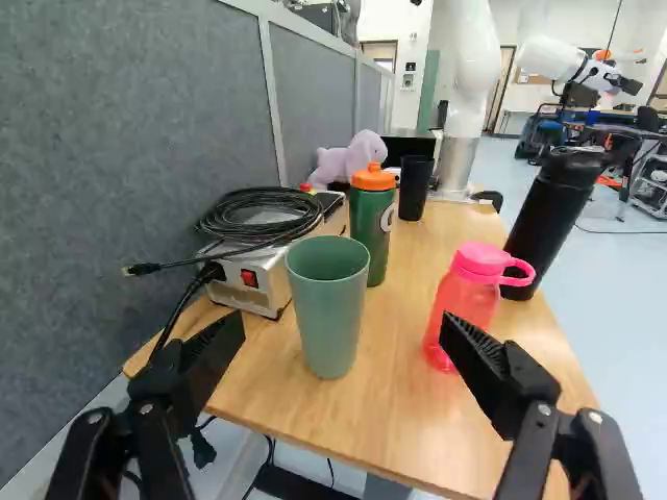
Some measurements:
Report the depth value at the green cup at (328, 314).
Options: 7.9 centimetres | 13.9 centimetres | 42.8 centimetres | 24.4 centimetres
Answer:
24.4 centimetres
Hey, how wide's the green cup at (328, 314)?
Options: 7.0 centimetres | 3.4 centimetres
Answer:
7.0 centimetres
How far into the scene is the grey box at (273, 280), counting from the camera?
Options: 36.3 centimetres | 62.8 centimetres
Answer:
36.3 centimetres
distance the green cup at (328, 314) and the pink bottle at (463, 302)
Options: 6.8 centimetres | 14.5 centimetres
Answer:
14.5 centimetres
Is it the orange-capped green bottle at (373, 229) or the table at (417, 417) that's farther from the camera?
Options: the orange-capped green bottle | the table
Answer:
the orange-capped green bottle
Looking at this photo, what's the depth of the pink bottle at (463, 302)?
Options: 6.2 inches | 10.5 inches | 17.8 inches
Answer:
10.5 inches
